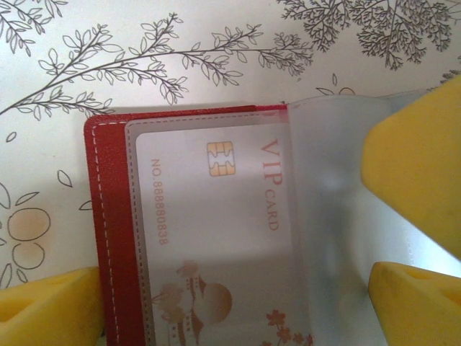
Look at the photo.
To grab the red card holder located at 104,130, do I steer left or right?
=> Left.
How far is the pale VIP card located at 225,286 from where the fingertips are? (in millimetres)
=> 6 millimetres.
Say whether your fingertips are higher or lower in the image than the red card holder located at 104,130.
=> Lower.
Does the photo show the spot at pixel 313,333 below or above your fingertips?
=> Below.
